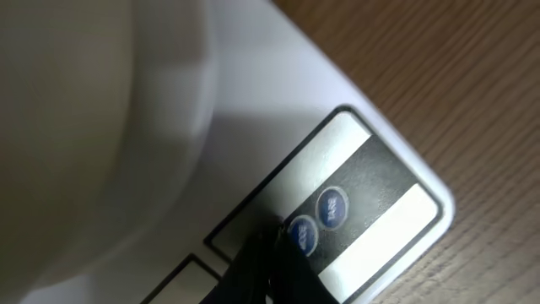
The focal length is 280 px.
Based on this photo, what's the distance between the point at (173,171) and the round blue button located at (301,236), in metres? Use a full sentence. Measured in 3D, the distance from the point at (173,171) to the round blue button located at (301,236) is 0.050 metres.
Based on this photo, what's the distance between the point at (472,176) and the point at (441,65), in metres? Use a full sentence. Measured in 3D, the distance from the point at (472,176) to the point at (441,65) is 0.047 metres.
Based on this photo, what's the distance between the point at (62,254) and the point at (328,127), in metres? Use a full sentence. Measured in 3D, the distance from the point at (62,254) to the point at (328,127) is 0.107 metres.
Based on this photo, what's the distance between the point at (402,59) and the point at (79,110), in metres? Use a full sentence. Measured in 3D, the distance from the point at (402,59) to the point at (79,110) is 0.127 metres.
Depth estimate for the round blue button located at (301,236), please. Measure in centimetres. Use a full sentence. From where the picture was taken, the round blue button located at (301,236) is about 9.6 centimetres away.
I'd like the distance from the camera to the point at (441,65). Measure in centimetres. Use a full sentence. Seen from the camera, the point at (441,65) lies at a depth of 10.9 centimetres.
